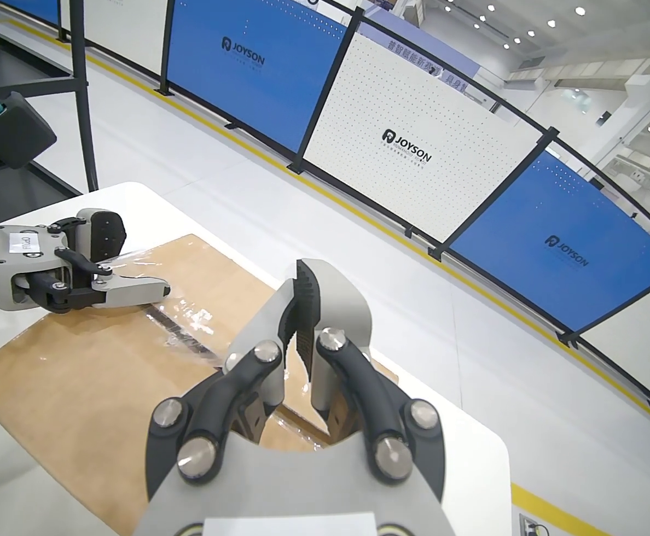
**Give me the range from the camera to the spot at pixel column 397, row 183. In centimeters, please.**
228.4

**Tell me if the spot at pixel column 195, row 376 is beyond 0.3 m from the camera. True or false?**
false

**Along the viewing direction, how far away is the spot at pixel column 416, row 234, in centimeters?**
251.5

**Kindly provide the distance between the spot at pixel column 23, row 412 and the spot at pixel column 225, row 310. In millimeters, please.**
162

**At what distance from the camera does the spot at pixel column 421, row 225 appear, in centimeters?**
243.9

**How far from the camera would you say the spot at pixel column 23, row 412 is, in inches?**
6.0

